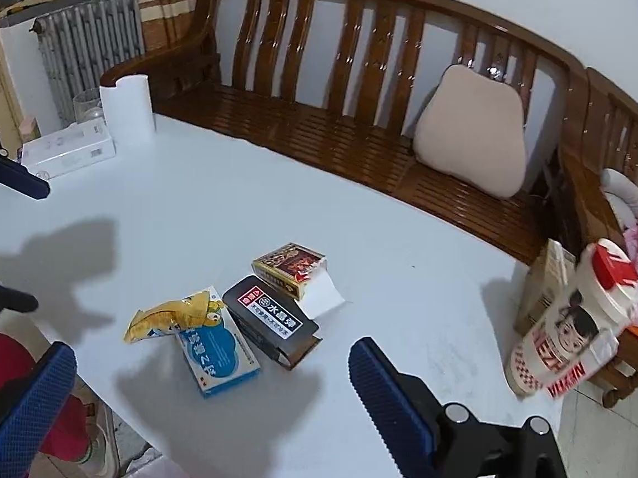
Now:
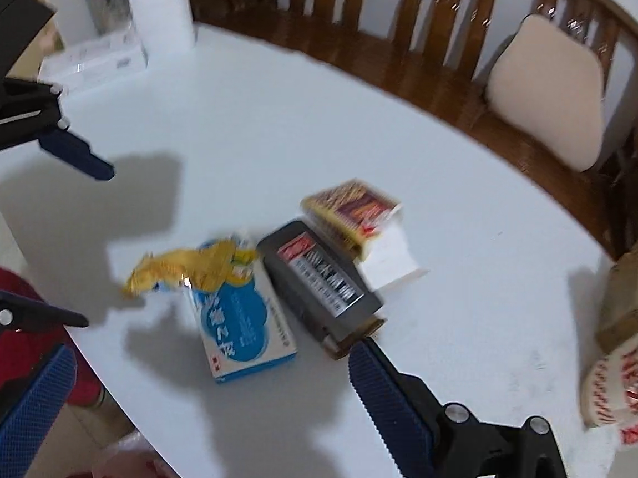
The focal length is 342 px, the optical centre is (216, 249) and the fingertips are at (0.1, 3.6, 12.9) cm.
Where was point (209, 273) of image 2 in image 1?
[193, 315]
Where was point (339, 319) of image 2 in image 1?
[287, 342]
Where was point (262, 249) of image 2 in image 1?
[226, 299]
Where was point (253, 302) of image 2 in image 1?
[224, 336]
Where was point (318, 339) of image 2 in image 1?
[274, 358]
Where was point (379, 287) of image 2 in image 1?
[313, 317]
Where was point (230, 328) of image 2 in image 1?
[210, 356]
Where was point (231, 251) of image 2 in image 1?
[206, 301]
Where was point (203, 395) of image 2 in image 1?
[195, 407]
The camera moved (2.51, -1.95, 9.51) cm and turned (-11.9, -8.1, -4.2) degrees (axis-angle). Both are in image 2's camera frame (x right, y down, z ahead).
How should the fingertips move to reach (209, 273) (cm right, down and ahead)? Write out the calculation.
Same point in image 1: (193, 315)
Lens distortion: small
Corrected for the turn = (193, 315) rotated by (11.9, 8.1, 4.2) degrees = (239, 243)
Disparity in x = 239 - 209 = 30 px
Pixels from centre = 239 - 216 = 23 px
Depth = (focal length * move right - pixels from centre * move ahead) / disparity = (342 * 2.51 - 23 * 9.51) / 30 = (858.42 - 218.73) / 30 = 639.69 / 30 = 21.3 cm
Right of the camera = (x - centre x) * depth / focal length = (209 - 216) * 21.3 / 342 = -0.4 cm
Down from the camera = (y - centre y) * depth / focal length = (273 - 249) * 21.3 / 342 = 1.5 cm
From the fingertips = (right, down, depth) - fingertips = (-0.4, 1.5, 21.3) - (0.1, 3.6, 12.9) = (-0.5, -2.1, 8.4) cm
Between the fingers? no
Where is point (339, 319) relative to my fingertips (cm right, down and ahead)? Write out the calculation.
Same point in image 1: (287, 342)
Lens distortion: small
Corrected for the turn = (287, 342) rotated by (11.9, 8.1, 4.2) degrees = (331, 278)
Disparity in y = 278 - 319 = -41 px
Pixels from centre = 278 - 249 = 29 px
Depth = (focal length * move down - pixels from centre * move ahead) / disparity = (342 * (-1.95) - 29 * 9.51) / (-41) = (-666.9 - 275.79) / (-41) = -942.69 / (-41) = 23.0 cm
Right of the camera: about 8.8 cm
Down from the camera: about 5.1 cm
From the fingertips = (right, down, depth) - fingertips = (8.8, 5.1, 23.0) - (0.1, 3.6, 12.9) = (8.7, 1.5, 10.1) cm
Between the fingers? no
